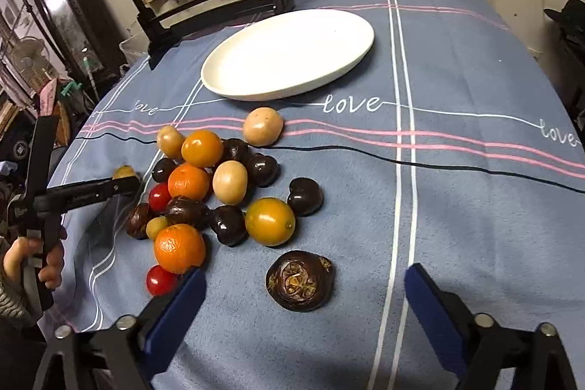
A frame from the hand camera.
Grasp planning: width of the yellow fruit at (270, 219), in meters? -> 0.039 meters
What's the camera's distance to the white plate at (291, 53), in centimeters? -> 35.2 centimeters
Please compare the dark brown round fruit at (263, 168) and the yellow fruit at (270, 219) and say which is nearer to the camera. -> The yellow fruit
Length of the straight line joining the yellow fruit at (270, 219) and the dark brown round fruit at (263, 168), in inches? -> 2.4 inches
